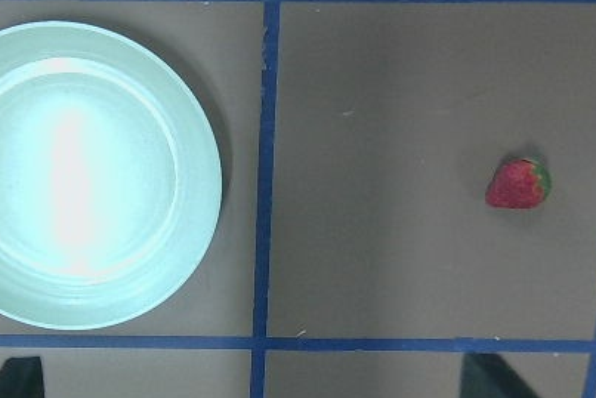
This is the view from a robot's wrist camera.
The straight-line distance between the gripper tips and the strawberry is 13.1 inches.
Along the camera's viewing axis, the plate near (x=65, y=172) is 17.7 inches out.
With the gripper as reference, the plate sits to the left.
